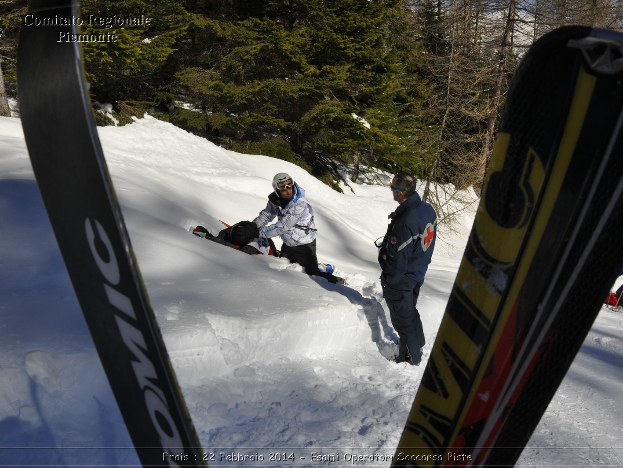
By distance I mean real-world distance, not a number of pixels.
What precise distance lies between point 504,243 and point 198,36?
17.1 m

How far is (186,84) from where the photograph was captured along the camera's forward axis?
602 inches

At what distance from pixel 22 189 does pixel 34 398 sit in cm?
363

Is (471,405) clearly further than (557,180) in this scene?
Yes

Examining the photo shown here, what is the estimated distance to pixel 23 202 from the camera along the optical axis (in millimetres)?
4689

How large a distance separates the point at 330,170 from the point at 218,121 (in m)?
5.28

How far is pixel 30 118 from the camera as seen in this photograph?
128 centimetres

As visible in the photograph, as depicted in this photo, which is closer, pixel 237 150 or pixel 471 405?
pixel 471 405

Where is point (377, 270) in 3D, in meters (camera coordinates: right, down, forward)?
(1.21, 0.68, 7.83)

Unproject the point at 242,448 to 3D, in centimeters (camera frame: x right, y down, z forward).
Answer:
(-41, 125, 250)

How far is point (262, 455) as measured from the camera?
2476mm

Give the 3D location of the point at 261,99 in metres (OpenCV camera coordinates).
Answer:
(-1.89, -5.13, 16.26)

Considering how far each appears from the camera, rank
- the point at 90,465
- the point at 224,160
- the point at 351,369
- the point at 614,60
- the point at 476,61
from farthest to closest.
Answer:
1. the point at 476,61
2. the point at 224,160
3. the point at 351,369
4. the point at 90,465
5. the point at 614,60

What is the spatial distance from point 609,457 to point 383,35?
1634cm

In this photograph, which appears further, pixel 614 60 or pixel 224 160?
pixel 224 160

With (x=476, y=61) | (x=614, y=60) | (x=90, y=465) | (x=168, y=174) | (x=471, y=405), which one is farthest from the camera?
(x=476, y=61)

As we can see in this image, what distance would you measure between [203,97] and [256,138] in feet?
8.03

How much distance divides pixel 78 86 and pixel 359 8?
53.2 feet

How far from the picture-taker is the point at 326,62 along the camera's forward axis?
16.0 metres

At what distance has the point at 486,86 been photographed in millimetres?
16289

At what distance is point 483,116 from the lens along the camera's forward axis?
13.7m

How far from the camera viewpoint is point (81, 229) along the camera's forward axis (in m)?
1.36

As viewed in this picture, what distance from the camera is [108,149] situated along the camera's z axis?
29.7 ft
